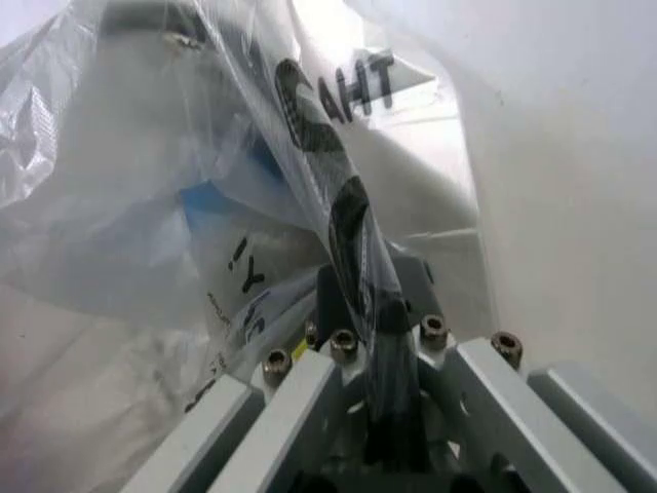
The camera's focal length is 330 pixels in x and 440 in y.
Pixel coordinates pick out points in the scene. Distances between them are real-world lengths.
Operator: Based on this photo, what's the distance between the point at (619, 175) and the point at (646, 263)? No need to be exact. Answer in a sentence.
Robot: The actual distance between the point at (619, 175) and the point at (646, 263) is close to 7cm.
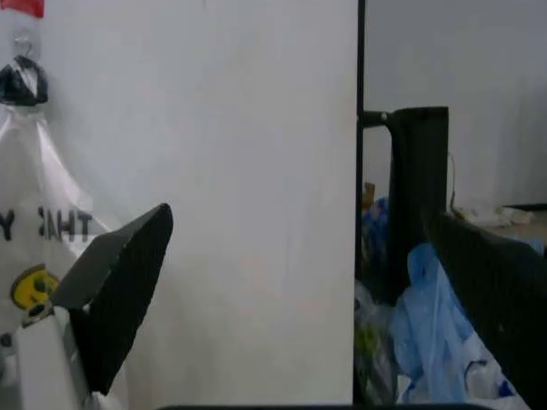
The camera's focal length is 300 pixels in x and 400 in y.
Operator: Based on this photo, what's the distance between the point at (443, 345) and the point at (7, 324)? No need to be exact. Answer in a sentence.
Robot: The actual distance between the point at (443, 345) and the point at (7, 324) is close to 75cm.
